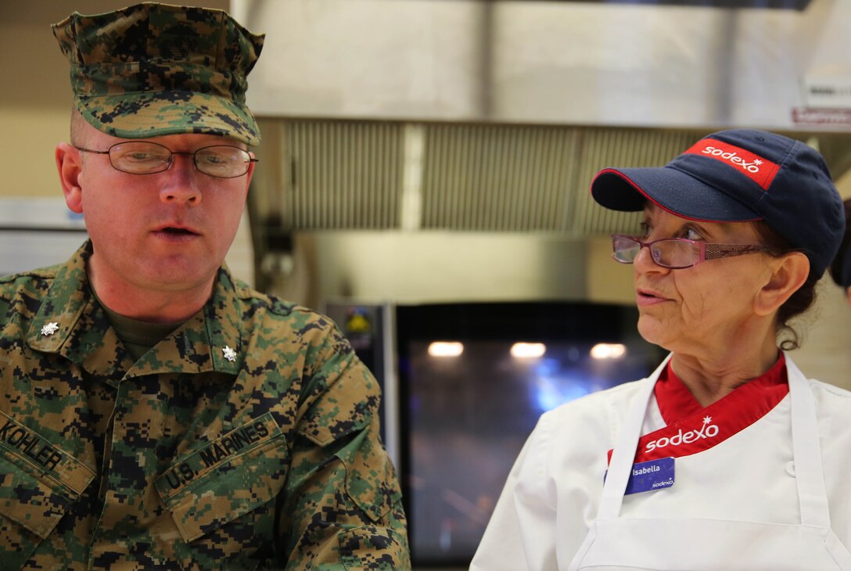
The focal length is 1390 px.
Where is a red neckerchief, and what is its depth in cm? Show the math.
Position in the image: (711, 418)
Opposite edges: (608, 452), (787, 382)
Apparent span = sqrt((787 - 608)^2 + (452 - 382)^2) = 192 px
Actual span ≈ 17.6 cm
Depth = focal length * actual span / apparent span = 1390 * 17.6 / 192 = 127.4 cm
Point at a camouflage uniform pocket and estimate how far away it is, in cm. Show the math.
Position in the image: (224, 481)
Opposite edges: (172, 513), (284, 445)
Apparent span = sqrt((284 - 172)^2 + (513 - 445)^2) = 131 px
Actual span ≈ 11.6 cm
Depth = focal length * actual span / apparent span = 1390 * 11.6 / 131 = 123.1 cm
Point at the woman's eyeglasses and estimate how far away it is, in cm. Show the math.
Position in the image: (676, 251)
Opposite edges: (613, 249), (766, 249)
Apparent span = 766 - 613 = 153 px
Actual span ≈ 14.0 cm
Depth = focal length * actual span / apparent span = 1390 * 14.0 / 153 = 127.2 cm
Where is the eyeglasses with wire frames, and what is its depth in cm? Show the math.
Position in the image: (164, 159)
Opposite edges: (74, 147), (256, 161)
Apparent span = sqrt((256 - 74)^2 + (161 - 147)^2) = 183 px
Actual span ≈ 15.8 cm
Depth = focal length * actual span / apparent span = 1390 * 15.8 / 183 = 120.0 cm
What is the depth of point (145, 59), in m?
1.237
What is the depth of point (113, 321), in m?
1.273
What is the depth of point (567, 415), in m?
1.348
